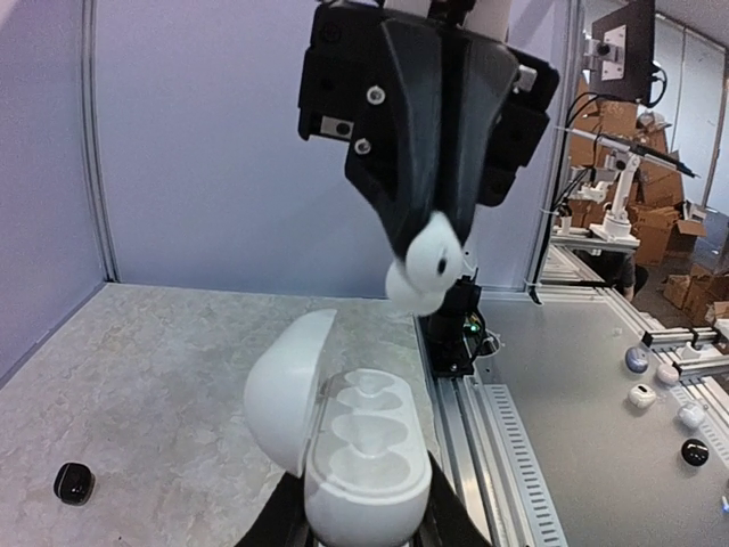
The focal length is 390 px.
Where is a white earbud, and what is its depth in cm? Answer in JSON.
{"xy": [434, 256], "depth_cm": 8.0}
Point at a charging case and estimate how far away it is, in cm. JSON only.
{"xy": [343, 432], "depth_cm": 7.5}
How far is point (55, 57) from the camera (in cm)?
53.3
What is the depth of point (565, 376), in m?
0.582
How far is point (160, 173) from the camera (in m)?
0.751
